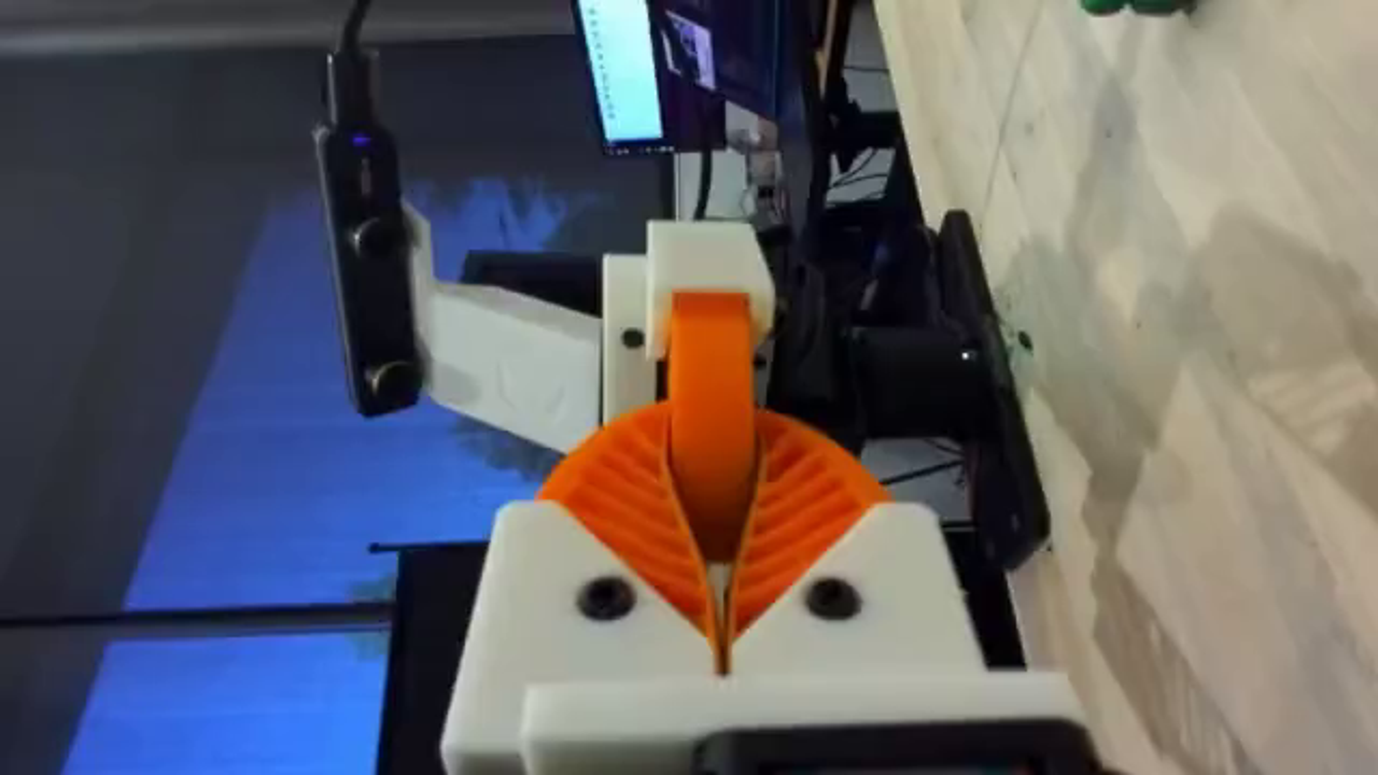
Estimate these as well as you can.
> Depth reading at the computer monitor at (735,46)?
Roughly 42.3 inches.
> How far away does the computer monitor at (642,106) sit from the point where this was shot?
82.3 inches or so.
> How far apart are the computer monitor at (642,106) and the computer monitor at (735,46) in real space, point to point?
Approximately 42.1 inches.
